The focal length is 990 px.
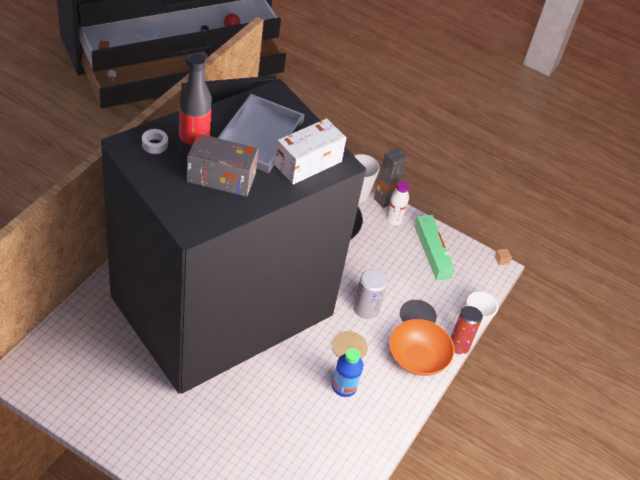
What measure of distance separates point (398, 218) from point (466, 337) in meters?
0.43

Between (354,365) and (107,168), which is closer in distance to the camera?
(107,168)

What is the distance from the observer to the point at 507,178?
3.73 m

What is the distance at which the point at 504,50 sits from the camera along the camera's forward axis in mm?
4239

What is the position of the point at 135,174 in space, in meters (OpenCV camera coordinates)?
(-0.361, -0.128, 1.938)

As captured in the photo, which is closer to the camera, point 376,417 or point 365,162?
point 376,417

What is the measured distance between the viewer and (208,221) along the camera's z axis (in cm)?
188.3

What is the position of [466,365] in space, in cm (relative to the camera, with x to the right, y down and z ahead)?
(46.6, 39.9, 315.5)

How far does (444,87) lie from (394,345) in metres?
1.93

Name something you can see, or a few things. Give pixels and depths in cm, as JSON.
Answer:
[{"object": "can", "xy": [370, 294], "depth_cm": 233.0}]

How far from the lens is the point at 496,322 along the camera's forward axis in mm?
3282

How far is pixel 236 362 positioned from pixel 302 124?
0.57m

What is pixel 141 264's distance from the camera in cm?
206.7

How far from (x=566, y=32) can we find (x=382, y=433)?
7.684 feet

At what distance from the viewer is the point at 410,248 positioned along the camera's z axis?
257.5 cm

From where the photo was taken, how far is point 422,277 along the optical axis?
251.7 cm

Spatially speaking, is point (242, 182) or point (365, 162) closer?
point (242, 182)

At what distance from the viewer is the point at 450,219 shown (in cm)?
355.8
